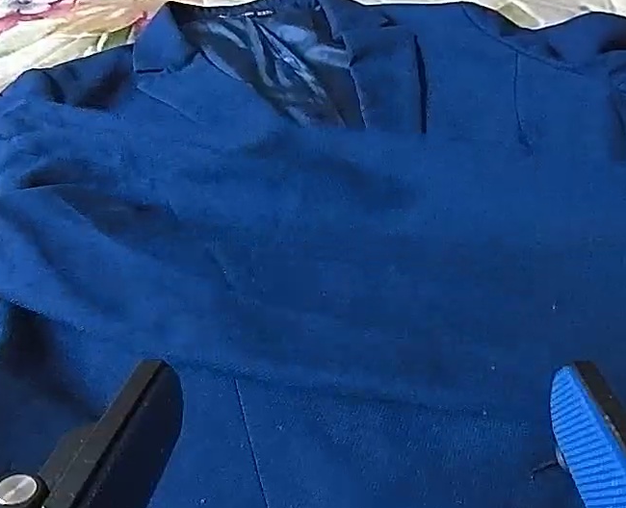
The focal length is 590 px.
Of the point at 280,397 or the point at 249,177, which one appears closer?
the point at 280,397

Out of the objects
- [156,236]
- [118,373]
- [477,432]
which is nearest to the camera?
[477,432]

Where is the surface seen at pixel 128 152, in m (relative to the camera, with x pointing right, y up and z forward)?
(-0.103, 0.055, 0.315)

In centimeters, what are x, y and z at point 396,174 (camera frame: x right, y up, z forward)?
(4.2, 4.0, 29.8)

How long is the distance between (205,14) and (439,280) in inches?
13.84

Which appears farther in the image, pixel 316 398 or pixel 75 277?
pixel 75 277

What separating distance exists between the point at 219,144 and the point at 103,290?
0.405 feet

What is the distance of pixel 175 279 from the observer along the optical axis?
0.824ft

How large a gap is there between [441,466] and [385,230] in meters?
0.12

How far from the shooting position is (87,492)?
7.3 centimetres

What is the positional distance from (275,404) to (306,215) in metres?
0.10

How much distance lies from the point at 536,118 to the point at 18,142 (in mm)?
325

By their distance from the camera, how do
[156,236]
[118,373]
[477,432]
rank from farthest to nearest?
[156,236]
[118,373]
[477,432]

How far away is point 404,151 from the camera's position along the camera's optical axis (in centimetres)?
30.8

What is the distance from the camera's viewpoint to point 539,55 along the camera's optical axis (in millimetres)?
416

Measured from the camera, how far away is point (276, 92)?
1.310 ft

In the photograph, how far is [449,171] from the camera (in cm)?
29.9

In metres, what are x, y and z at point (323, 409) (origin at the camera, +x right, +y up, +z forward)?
(0.003, -0.055, 0.207)

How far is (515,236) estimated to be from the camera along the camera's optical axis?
266 millimetres

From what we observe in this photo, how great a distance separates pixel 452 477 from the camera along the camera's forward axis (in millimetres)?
182

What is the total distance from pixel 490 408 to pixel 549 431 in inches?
0.91

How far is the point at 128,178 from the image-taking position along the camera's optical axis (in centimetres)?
30.3
